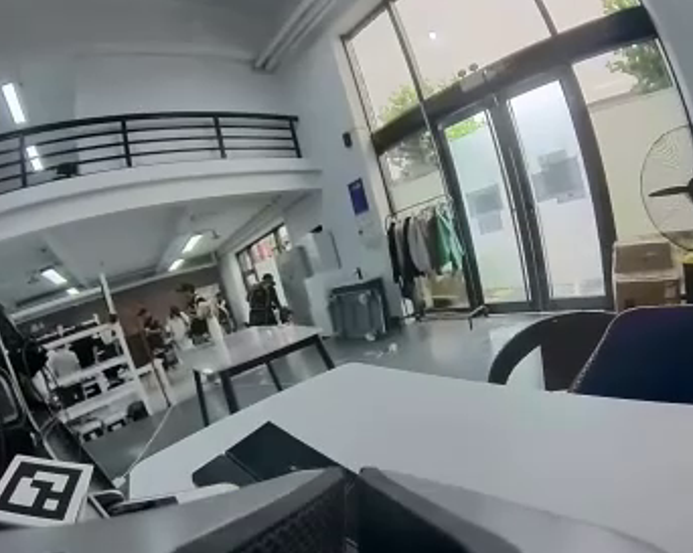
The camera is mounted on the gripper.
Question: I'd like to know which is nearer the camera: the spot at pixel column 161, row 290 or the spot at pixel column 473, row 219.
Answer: The spot at pixel column 473, row 219.

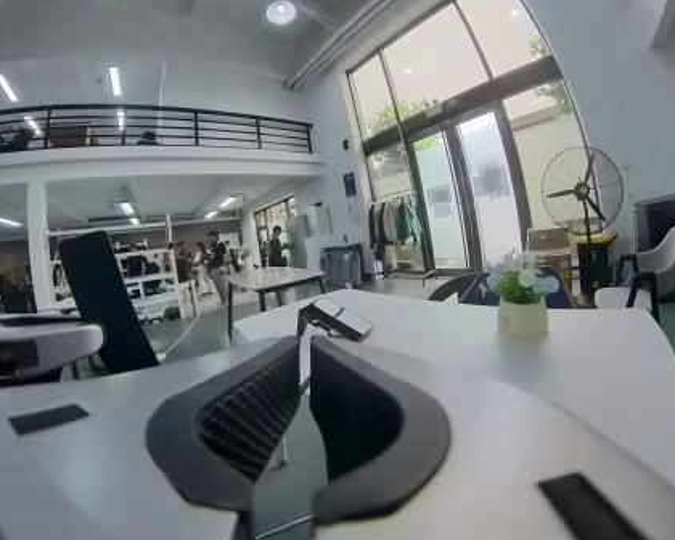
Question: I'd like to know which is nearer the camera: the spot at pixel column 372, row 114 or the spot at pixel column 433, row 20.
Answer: The spot at pixel column 433, row 20.

